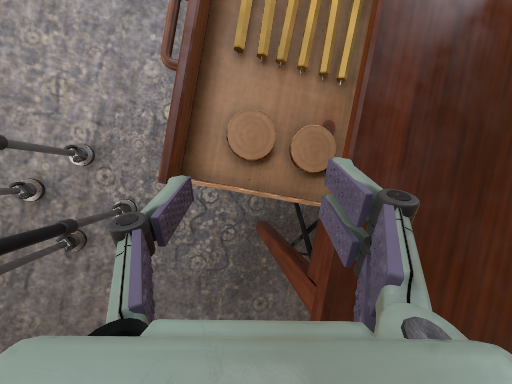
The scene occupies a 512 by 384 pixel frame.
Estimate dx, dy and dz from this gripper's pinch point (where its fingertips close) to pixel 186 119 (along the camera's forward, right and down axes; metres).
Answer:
(0.210, -0.115, -0.122)

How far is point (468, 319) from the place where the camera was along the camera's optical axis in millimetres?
360

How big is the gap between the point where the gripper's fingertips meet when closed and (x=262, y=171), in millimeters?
266

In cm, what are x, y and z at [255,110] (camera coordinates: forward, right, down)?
(36.8, -0.1, -14.4)

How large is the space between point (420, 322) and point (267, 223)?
989mm

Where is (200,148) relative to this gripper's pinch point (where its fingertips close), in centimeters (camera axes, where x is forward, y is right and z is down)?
(24.3, -10.0, -8.1)

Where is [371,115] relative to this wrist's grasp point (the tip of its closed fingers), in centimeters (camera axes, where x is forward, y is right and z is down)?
(17.8, 17.0, -11.6)

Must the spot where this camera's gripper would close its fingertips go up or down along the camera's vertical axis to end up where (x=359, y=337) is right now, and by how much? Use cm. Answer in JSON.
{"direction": "down", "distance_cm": 2.4}

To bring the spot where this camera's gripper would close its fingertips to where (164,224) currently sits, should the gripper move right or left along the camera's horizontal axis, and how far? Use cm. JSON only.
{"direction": "left", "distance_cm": 4.5}

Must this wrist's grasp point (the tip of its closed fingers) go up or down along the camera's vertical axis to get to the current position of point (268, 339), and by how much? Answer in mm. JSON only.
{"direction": "down", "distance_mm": 22}

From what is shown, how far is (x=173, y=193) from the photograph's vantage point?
4.53 inches

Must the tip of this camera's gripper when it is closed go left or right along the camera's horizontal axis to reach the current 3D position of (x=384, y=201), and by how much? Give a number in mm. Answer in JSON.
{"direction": "right", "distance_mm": 50}

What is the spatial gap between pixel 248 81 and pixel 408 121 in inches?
10.65

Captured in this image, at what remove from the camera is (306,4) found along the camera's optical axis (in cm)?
38.7

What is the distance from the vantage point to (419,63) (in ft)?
1.035

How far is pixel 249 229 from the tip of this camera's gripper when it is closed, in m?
0.949

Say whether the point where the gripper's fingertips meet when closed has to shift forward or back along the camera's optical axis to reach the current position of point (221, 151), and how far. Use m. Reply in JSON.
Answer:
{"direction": "forward", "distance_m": 0.249}

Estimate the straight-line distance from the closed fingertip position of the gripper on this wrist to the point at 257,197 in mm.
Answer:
927

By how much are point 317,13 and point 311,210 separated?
86.3cm

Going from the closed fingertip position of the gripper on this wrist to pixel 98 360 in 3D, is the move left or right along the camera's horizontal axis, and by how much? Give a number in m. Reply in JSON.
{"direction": "left", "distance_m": 0.025}
